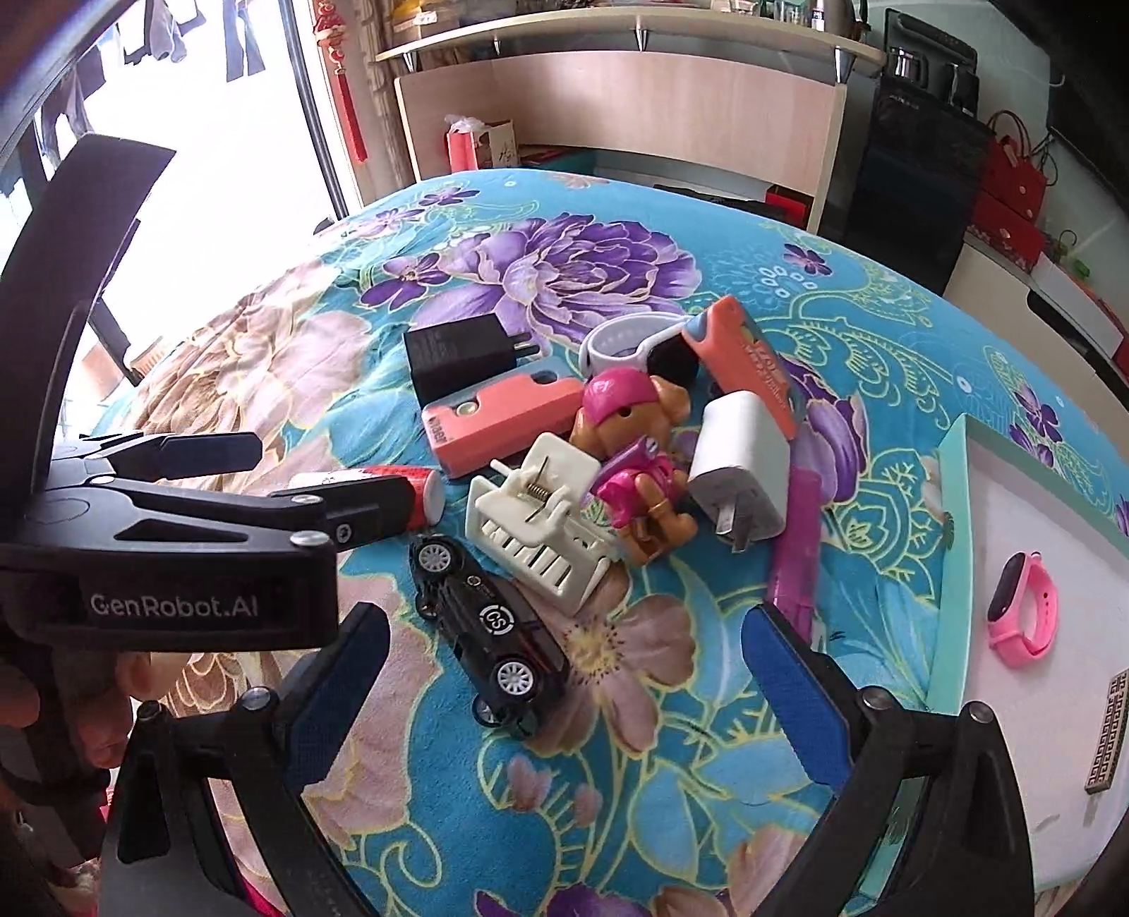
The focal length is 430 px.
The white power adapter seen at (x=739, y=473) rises 1.4 inches from the table.
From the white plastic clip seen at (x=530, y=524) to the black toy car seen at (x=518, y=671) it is 1.6 inches.
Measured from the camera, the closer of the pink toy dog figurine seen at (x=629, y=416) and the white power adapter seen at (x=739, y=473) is the white power adapter.
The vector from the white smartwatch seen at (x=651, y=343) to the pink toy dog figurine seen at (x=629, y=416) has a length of 1.9 inches.
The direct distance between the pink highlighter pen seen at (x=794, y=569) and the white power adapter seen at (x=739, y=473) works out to 1.8 inches.
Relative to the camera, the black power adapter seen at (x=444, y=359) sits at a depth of 7.4 inches.
